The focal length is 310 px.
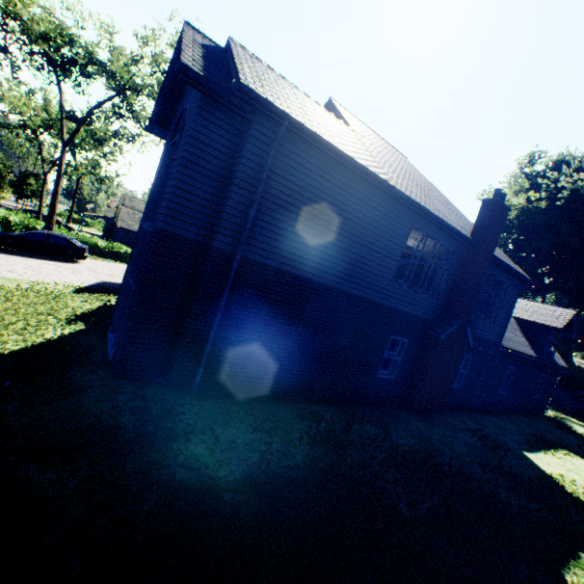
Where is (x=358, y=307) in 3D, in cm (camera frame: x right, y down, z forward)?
(216, 50, 998)

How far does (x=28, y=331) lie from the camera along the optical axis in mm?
8653

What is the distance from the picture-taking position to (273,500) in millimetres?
5184

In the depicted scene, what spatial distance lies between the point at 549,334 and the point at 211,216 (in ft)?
78.2

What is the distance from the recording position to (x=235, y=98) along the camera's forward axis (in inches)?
253

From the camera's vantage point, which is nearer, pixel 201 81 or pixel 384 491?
pixel 201 81

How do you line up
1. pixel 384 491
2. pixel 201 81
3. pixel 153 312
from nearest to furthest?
pixel 201 81, pixel 384 491, pixel 153 312

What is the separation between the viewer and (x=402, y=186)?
1007cm

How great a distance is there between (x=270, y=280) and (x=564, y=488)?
36.3 ft

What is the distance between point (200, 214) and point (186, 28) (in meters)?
4.88

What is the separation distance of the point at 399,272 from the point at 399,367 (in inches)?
422

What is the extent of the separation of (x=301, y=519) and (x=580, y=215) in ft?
142

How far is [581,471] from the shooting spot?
39.4 feet

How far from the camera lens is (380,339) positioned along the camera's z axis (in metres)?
10.9

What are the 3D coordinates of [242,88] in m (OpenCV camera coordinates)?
(-1.02, -4.19, 6.25)

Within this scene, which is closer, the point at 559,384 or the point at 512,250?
the point at 559,384

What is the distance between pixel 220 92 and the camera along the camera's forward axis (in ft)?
20.5

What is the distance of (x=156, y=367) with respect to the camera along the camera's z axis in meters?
7.58

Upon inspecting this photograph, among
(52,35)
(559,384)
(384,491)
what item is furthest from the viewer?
(559,384)

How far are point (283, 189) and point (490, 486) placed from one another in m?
9.40

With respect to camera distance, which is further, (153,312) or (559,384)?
(559,384)

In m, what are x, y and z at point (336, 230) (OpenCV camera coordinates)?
(1.28, -1.76, 8.82)

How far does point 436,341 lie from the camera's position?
11806 mm
